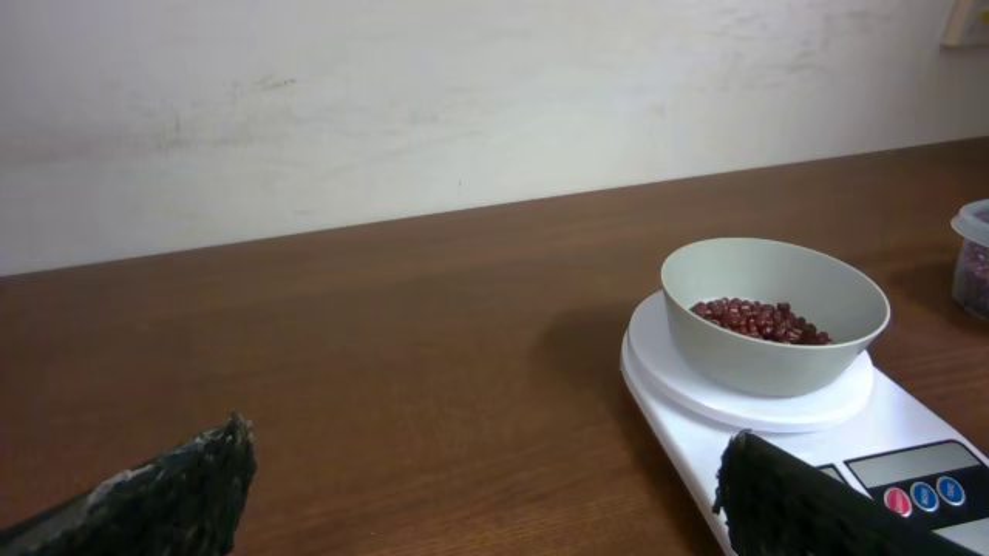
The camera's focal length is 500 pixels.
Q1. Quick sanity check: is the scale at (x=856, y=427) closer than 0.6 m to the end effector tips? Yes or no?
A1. Yes.

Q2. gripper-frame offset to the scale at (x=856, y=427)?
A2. Right 0.202 m, down 0.124 m, forward 0.142 m.

